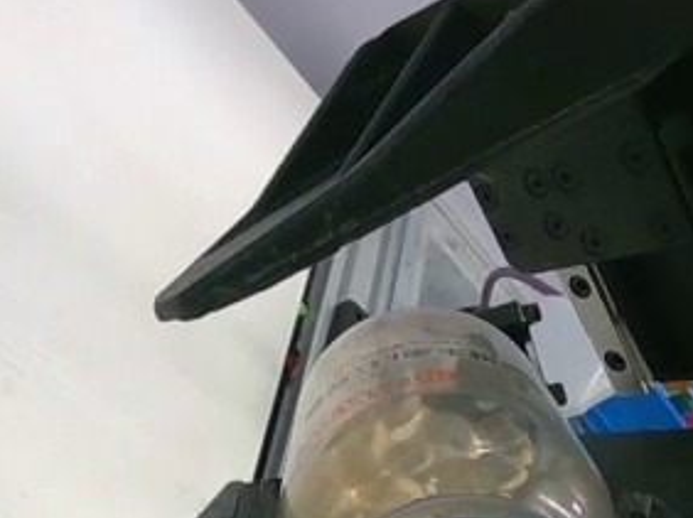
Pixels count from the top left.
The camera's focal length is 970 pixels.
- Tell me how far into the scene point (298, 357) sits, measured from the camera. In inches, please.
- 23.8 inches
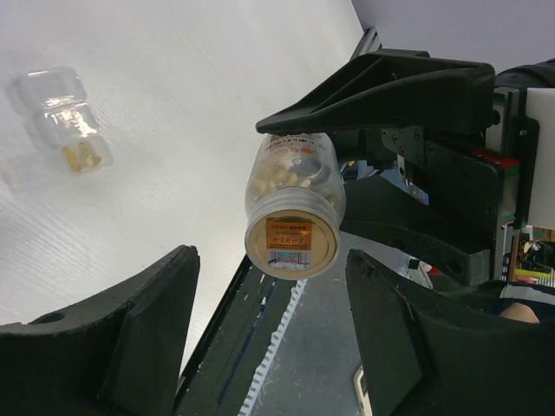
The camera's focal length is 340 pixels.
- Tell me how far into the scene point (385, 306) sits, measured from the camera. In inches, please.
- 3.7 inches
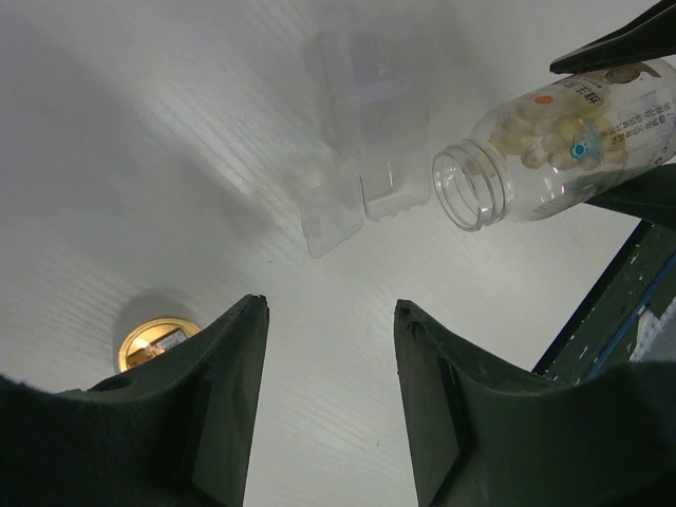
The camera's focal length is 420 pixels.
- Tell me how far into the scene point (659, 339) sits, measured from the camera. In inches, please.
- 16.8 inches
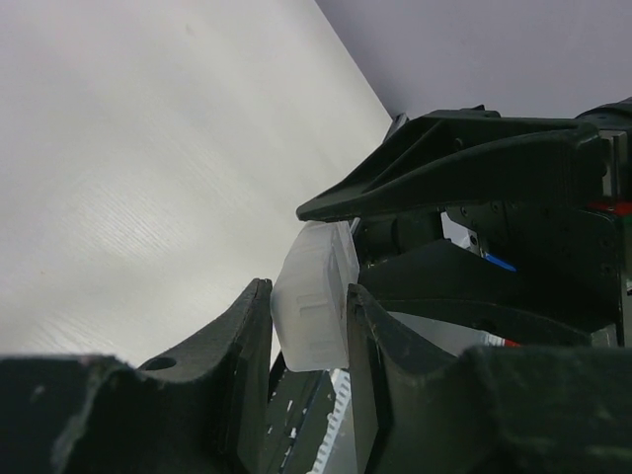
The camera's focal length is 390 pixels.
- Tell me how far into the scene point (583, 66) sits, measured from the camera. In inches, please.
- 23.4 inches
